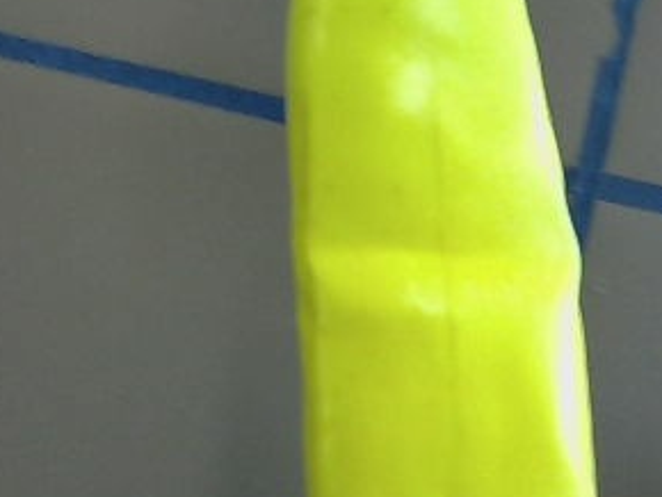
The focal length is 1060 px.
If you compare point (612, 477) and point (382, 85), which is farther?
point (612, 477)

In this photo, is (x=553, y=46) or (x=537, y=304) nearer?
(x=537, y=304)

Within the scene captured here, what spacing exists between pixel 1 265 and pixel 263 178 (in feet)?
0.37

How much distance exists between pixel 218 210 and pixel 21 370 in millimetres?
103

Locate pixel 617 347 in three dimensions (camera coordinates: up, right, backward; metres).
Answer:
(-0.035, 0.103, -0.383)

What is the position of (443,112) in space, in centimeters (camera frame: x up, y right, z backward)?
(1.6, 1.3, -12.0)

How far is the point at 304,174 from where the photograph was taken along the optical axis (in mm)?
126

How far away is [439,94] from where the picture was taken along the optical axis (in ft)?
0.39

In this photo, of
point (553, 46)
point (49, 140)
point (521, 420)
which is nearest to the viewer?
point (521, 420)

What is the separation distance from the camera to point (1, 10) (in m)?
0.41

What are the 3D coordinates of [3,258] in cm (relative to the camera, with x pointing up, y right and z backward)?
(-0.4, -12.9, -42.3)

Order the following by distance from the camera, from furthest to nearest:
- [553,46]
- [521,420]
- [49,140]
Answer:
[49,140], [553,46], [521,420]

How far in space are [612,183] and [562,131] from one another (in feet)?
0.08

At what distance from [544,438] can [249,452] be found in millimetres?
306

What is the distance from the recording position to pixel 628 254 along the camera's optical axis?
0.38m

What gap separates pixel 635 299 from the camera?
380 millimetres

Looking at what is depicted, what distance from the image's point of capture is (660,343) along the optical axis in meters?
0.38

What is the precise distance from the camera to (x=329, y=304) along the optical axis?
0.405 ft

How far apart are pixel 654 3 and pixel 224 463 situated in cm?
23.5

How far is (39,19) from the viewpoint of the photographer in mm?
407

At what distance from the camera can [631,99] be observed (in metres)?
0.37

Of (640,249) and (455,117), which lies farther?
(640,249)

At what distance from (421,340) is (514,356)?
11 millimetres
